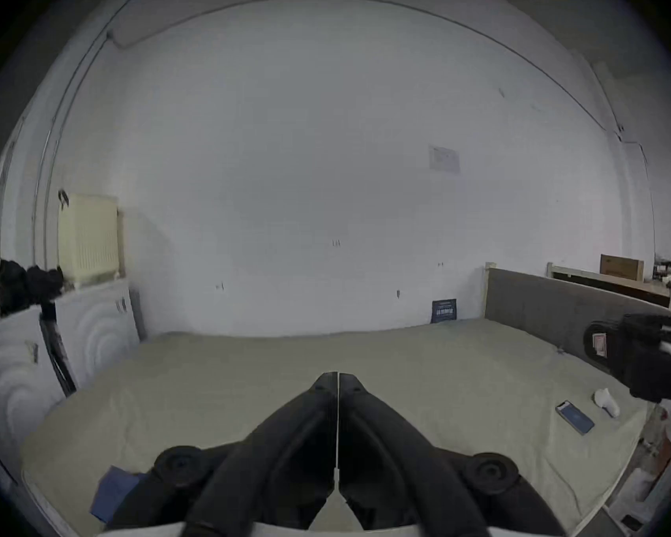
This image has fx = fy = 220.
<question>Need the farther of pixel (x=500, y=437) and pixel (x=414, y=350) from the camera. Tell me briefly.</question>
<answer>Given pixel (x=500, y=437) and pixel (x=414, y=350), the farther one from the lens is pixel (x=414, y=350).</answer>
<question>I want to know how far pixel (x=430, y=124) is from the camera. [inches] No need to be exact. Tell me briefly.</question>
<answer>The depth of pixel (x=430, y=124) is 45 in.</answer>
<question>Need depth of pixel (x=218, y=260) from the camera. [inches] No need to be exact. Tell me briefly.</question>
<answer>The range from the camera to pixel (x=218, y=260) is 43 in.</answer>
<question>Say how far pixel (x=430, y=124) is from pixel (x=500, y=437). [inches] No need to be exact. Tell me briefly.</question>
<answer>The vector from pixel (x=430, y=124) to pixel (x=500, y=437) has a length of 61 in.</answer>
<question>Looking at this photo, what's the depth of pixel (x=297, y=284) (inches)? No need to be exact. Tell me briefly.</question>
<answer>The range from the camera to pixel (x=297, y=284) is 45 in.</answer>
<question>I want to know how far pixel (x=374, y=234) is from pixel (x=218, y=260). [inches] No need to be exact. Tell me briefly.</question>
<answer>A string stretched from pixel (x=374, y=234) to pixel (x=218, y=260) would measure 33 in.</answer>
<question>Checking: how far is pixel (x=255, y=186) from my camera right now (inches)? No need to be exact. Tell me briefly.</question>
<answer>From the lens, pixel (x=255, y=186) is about 43 in away.</answer>
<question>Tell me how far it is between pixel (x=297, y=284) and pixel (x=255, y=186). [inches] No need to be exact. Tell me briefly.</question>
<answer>Pixel (x=297, y=284) and pixel (x=255, y=186) are 22 in apart.</answer>
